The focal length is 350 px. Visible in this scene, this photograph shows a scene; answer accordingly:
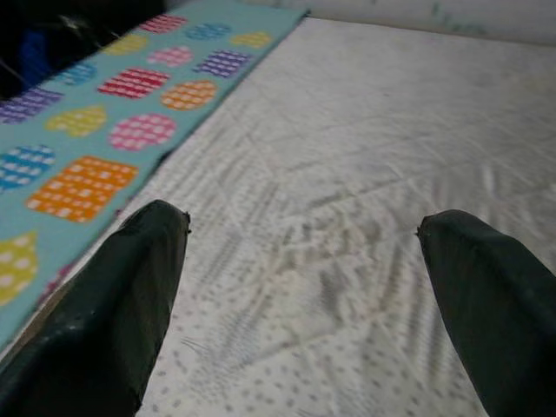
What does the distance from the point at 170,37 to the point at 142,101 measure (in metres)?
0.34

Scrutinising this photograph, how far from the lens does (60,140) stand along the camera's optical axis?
68.3cm

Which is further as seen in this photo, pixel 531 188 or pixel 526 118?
pixel 526 118

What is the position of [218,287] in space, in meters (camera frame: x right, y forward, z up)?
(-0.075, 0.450, -0.105)

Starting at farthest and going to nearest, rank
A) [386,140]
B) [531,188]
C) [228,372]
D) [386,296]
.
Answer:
1. [386,140]
2. [531,188]
3. [386,296]
4. [228,372]

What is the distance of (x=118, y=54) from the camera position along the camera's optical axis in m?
0.95

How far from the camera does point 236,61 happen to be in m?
0.91

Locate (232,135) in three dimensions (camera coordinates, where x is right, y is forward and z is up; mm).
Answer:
(-88, 689, 135)

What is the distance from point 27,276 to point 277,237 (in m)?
0.33

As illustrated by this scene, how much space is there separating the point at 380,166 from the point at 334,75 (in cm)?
35.0

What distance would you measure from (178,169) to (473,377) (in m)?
0.59

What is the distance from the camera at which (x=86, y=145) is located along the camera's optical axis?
0.67m

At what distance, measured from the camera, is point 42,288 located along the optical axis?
45.2cm

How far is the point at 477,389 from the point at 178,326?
1.267ft

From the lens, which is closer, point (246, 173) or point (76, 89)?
point (246, 173)

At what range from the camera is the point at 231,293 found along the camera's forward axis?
17.52 inches

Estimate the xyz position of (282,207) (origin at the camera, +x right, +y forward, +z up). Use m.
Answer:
(0.008, 0.548, -0.004)

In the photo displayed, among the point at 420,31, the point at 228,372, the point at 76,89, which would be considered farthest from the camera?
the point at 420,31

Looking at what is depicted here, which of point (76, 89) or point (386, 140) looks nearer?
point (386, 140)

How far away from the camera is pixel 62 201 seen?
1.849 feet

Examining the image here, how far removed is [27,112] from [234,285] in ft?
2.10

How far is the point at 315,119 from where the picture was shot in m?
0.72

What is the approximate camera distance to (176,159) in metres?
0.64
